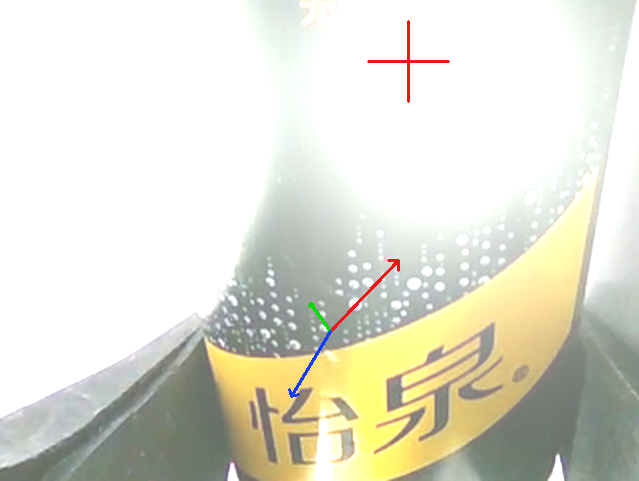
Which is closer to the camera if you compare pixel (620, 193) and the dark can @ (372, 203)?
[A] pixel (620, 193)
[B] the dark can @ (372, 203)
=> [B] the dark can @ (372, 203)
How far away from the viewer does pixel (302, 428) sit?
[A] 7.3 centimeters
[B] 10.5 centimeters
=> [B] 10.5 centimeters
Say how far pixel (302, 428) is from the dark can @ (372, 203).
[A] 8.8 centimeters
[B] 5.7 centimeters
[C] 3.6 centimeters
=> [C] 3.6 centimeters
